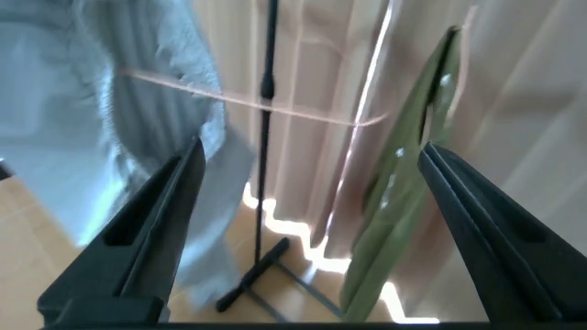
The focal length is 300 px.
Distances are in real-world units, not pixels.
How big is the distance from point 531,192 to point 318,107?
53.7cm

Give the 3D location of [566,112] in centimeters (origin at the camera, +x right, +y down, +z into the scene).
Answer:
(48.2, -9.6, 52.2)

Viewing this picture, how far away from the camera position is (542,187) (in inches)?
24.31

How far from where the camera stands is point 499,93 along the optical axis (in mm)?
562

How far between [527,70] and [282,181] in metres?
0.822

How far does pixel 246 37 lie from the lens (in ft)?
2.882

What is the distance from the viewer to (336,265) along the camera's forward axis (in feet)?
3.866

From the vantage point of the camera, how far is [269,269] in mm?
1154

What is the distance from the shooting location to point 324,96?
2.709ft

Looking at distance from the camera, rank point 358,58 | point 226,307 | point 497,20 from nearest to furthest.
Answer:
1. point 497,20
2. point 358,58
3. point 226,307

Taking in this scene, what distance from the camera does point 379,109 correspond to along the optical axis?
761 millimetres

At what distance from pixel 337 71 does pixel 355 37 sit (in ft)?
0.334

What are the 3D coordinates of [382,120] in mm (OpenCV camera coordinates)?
(233, -118, 771)

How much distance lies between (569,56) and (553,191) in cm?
27.9

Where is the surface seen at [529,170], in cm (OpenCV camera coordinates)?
(49.0, 0.9, 61.2)

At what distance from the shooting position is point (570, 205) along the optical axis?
0.608 m

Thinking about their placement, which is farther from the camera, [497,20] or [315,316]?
[315,316]

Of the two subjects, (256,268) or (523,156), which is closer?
(523,156)

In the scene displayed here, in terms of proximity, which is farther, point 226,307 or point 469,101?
point 226,307

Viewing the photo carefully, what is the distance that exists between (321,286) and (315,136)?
0.570 m

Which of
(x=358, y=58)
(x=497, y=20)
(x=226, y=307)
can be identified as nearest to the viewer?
(x=497, y=20)

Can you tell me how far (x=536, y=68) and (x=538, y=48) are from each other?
1.34 inches

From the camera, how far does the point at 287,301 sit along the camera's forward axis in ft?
3.515
